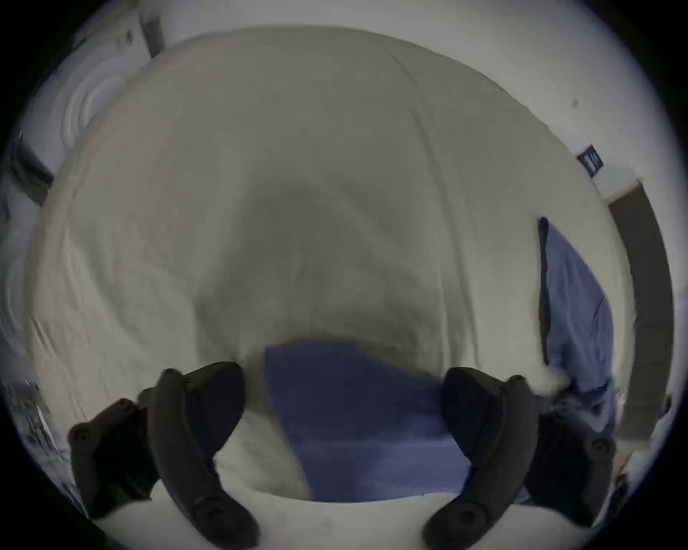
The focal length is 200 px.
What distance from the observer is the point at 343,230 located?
0.334 feet

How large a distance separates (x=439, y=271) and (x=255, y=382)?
0.11 metres

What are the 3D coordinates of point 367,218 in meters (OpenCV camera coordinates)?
(0.012, -0.030, 0.105)

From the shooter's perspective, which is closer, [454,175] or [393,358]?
[393,358]

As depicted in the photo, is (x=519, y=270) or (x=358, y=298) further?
(x=519, y=270)

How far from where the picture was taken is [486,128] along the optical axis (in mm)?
161

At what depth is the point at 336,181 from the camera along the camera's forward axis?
108 mm

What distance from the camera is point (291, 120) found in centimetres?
11.5

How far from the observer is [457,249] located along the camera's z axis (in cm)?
11.0

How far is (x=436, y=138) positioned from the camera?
0.437ft

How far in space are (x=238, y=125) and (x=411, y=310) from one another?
0.562ft

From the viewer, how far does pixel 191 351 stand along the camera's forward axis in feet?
0.26

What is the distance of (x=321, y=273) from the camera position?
3.77 inches

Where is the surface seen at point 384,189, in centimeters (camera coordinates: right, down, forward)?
(2.3, -5.1, 11.1)

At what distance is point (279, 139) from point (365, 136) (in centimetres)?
5.8

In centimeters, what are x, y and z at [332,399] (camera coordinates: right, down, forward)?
(-0.5, 5.4, 7.9)

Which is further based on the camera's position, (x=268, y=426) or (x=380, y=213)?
(x=380, y=213)

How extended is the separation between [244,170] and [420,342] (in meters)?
0.14

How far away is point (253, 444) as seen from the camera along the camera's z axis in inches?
2.85

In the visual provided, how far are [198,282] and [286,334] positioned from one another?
0.176ft

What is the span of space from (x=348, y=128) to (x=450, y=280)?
4.82 inches
